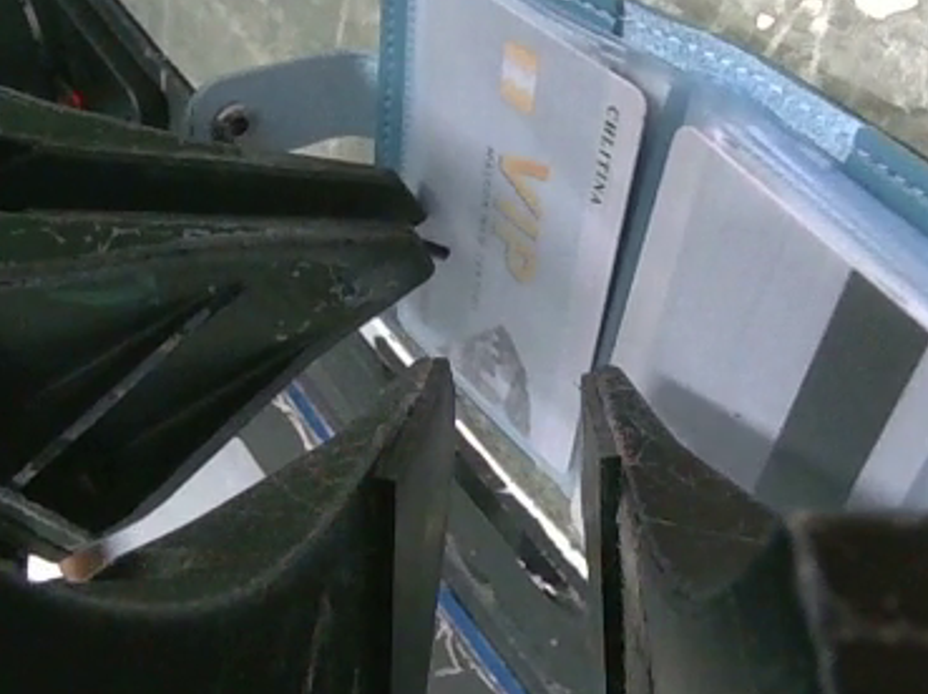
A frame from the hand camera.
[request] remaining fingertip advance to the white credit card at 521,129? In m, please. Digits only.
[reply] 0.041
